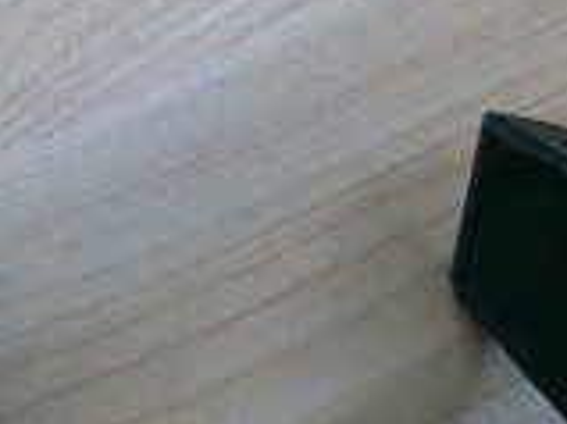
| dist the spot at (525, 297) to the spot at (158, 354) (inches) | 1.7 |
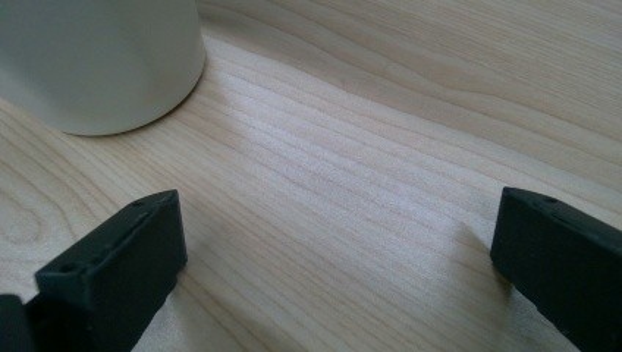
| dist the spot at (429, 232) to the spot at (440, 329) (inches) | 1.1 |
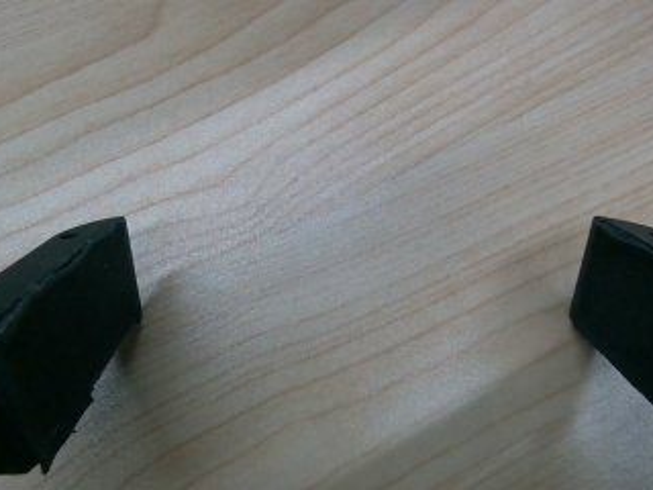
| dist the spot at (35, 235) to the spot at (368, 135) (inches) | 3.4 |
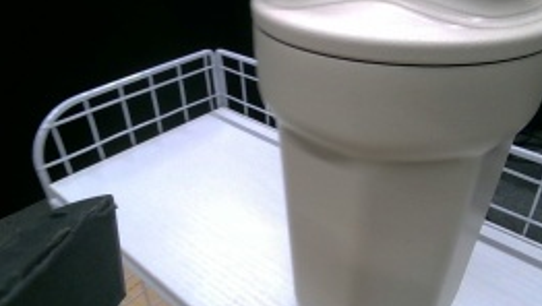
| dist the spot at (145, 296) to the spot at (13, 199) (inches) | 46.4 |
